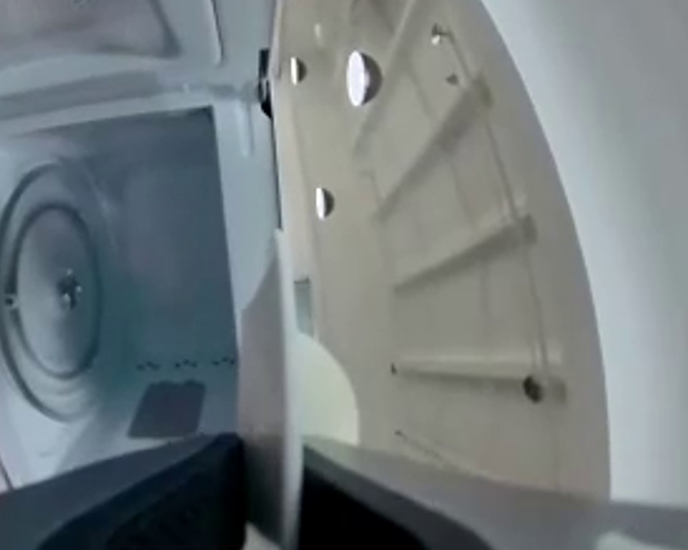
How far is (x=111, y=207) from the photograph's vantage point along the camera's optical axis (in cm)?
40.6

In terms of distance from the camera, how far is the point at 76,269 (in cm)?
32.8

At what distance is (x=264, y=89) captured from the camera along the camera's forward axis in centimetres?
18.7

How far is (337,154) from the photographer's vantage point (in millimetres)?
5161

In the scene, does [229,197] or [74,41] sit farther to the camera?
[229,197]

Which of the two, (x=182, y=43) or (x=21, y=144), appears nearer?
(x=182, y=43)

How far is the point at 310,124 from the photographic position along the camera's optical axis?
500.5 centimetres

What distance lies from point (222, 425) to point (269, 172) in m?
0.268

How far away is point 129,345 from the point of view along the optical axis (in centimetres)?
45.3

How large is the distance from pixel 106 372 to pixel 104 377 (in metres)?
0.010

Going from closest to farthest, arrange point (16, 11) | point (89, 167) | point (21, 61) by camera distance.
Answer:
1. point (16, 11)
2. point (21, 61)
3. point (89, 167)

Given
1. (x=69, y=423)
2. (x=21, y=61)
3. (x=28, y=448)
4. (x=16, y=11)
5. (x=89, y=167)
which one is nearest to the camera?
(x=16, y=11)

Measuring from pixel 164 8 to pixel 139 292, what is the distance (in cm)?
42.0

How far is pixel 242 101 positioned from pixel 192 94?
0.029m

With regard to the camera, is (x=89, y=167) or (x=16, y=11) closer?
(x=16, y=11)

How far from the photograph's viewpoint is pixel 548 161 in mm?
1490

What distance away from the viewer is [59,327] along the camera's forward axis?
28.6cm

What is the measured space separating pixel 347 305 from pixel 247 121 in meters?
5.284

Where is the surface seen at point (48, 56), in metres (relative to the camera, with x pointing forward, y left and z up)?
(0.114, 0.122, 0.095)

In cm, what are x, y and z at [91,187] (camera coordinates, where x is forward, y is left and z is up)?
(37.2, 29.4, 10.4)

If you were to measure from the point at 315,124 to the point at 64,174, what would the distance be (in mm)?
5110

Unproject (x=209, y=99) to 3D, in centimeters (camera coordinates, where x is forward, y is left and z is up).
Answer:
(18.4, 7.0, 9.7)

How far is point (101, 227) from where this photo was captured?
1.297ft
